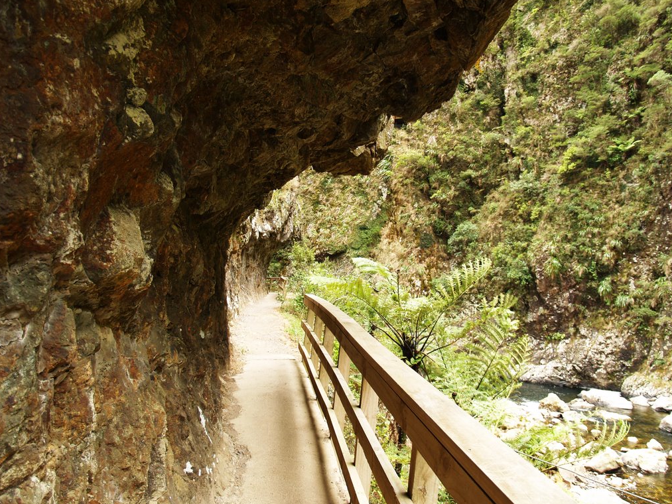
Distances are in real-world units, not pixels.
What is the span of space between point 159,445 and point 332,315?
1.61 m

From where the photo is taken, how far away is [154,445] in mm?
1711

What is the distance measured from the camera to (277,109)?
290 centimetres

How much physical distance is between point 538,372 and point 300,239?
13523 millimetres

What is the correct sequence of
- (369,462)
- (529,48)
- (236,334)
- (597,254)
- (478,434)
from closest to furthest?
(478,434) < (369,462) < (236,334) < (597,254) < (529,48)

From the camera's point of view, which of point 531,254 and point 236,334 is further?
point 531,254

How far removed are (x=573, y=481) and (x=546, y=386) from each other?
7435 millimetres

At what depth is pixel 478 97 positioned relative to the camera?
69.7ft

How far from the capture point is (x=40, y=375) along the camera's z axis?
1045mm

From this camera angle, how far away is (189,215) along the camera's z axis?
2.89 metres

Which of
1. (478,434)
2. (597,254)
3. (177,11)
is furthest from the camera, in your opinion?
(597,254)

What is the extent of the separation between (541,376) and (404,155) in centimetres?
1215

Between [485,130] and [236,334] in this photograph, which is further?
[485,130]

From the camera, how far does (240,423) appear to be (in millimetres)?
3443

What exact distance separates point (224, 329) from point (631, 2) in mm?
21426

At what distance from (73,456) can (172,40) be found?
4.77 ft

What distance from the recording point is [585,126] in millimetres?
16888

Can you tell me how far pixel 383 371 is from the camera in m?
1.73

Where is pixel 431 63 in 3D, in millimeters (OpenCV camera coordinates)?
(738, -1460, 3034)

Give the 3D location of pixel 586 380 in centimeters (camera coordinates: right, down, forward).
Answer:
(850, 436, 1331)

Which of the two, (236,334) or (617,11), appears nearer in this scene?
(236,334)

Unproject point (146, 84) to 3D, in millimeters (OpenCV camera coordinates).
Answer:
(-662, -587, 1376)

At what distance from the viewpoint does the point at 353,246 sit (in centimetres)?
2219
